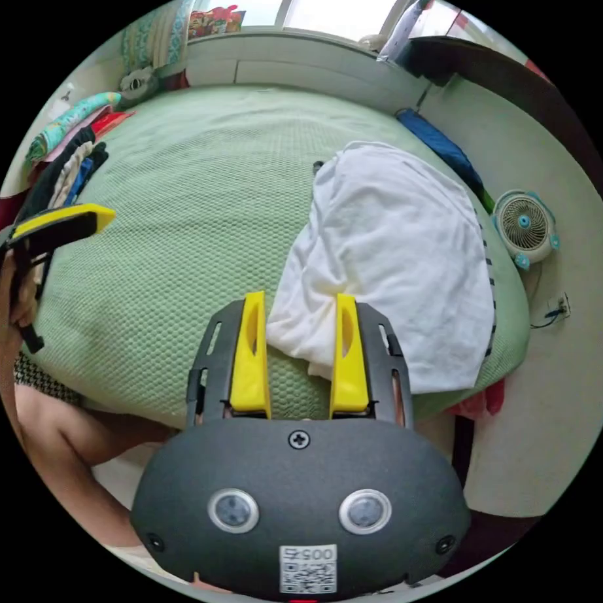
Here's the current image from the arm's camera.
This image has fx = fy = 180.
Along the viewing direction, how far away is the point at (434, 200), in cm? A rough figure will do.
Its depth is about 18 centimeters.
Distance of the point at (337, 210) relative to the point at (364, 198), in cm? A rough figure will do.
Roughly 4 centimeters.
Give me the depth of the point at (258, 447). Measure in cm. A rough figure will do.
Around 4 centimeters.
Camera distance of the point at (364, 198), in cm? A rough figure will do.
The camera is 18 centimeters from the point at (364, 198).
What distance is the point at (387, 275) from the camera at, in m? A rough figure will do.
The depth is 0.16 meters.
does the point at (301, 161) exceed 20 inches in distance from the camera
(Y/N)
N
